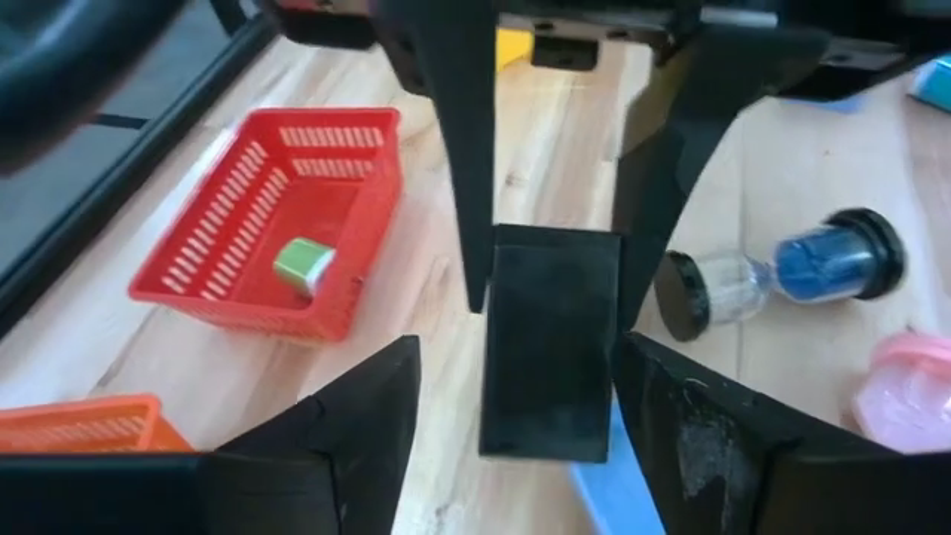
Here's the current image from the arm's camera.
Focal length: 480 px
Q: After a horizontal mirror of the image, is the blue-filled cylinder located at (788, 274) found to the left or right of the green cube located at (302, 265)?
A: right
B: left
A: B: left
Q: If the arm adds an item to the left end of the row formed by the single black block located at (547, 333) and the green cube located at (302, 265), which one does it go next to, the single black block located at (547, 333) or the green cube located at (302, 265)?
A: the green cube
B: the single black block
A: A: the green cube
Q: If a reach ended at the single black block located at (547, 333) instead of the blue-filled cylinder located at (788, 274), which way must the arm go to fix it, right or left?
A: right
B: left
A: A: right
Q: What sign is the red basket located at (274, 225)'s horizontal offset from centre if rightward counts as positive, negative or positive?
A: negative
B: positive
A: A: negative
